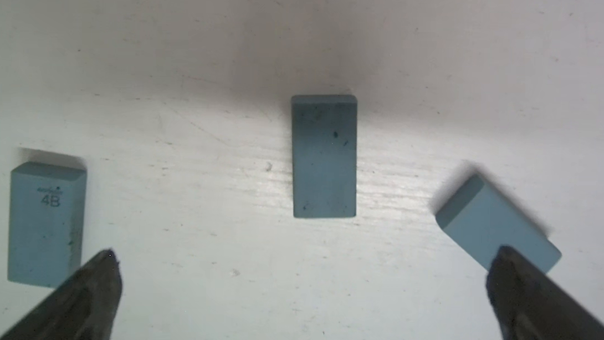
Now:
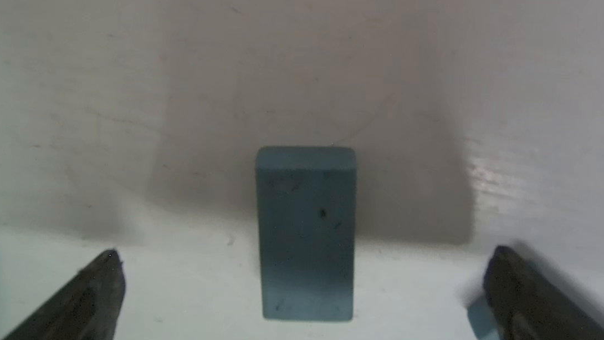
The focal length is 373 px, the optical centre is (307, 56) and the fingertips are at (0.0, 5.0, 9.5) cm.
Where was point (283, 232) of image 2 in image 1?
[309, 150]
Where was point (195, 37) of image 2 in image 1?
[252, 21]
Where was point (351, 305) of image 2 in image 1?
[355, 204]
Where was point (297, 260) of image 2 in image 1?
[318, 170]
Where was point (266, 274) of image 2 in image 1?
[296, 182]
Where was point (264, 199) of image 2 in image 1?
[297, 128]
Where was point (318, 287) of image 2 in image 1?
[332, 190]
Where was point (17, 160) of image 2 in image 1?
[122, 110]
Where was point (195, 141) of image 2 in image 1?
[249, 91]
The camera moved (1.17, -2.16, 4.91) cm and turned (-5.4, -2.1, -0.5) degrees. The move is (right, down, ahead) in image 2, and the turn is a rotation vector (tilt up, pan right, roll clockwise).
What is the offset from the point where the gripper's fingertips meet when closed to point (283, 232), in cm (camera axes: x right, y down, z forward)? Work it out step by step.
Same point in image 1: (309, 150)
Lens distortion: small
With the camera's turn undone = (309, 150) rotated by (5.4, 2.1, 0.5) degrees = (322, 114)
Shift in y = 114 - 232 = -118 px
Pixels from centre = 114 - 56 = 58 px
Depth = (focal length * move down - pixels from centre * move ahead) / shift = (373 * (-2.16) - 58 * 4.91) / (-118) = (-805.68 - 284.78) / (-118) = -1090.46 / (-118) = 9.2 cm
Right of the camera: about -0.6 cm
Down from the camera: about 4.1 cm
Offset = (right, down, depth) - fingertips = (-0.6, 4.1, 9.2) - (0.0, 5.0, 9.5) = (-0.6, -0.9, -0.3) cm
Between the fingers? yes
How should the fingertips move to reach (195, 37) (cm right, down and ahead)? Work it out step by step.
Same point in image 1: (252, 21)
Lens distortion: small
With the camera's turn undone = (252, 21) rotated by (5.4, 2.1, 0.5) degrees = (266, -15)
Shift in x = 266 - 195 = 71 px
Pixels from centre = 266 - 307 = -41 px
Depth = (focal length * move right - pixels from centre * move ahead) / shift = (373 * 1.17 - (-41) * 4.91) / 71 = (436.41 - (-201.31)) / 71 = 637.72 / 71 = 9.0 cm
Right of the camera = (x - centre x) * depth / focal length = (195 - 307) * 9.0 / 373 = -2.7 cm
Down from the camera = (y - centre y) * depth / focal length = (37 - 56) * 9.0 / 373 = -0.5 cm
Offset = (right, down, depth) - fingertips = (-2.7, -0.5, 9.0) - (0.0, 5.0, 9.5) = (-2.7, -5.5, -0.5) cm
Between the fingers? no
